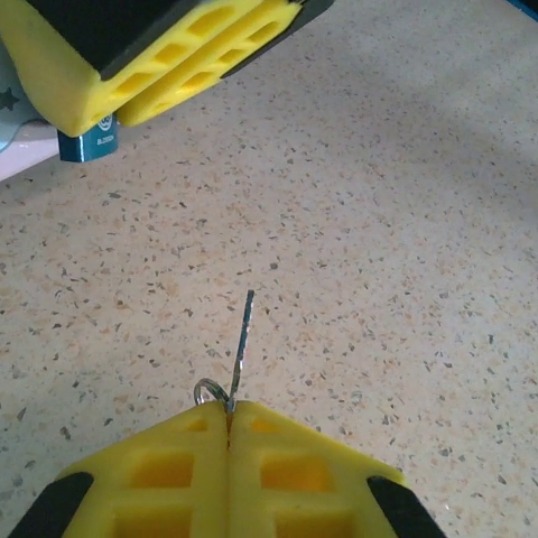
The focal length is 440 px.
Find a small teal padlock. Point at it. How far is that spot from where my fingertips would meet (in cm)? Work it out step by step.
Where the fingertips would meet: pixel (228, 428), depth: about 9.3 cm
Small teal padlock: pixel (89, 145), depth: about 12.9 cm
Ahead = object depth - fingertip depth = 12.9 - 9.3 = 3.6 cm
Right of the fingertips: about -4.1 cm
Down from the fingertips: about -7.1 cm
Distance = sqrt(ahead^2 + right^2 + down^2) = sqrt(3.6^2 + (-4.1)^2 + (-7.1)^2) = 9.0 cm
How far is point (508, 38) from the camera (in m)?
0.442
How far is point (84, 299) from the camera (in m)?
0.156
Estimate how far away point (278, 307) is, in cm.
17.9
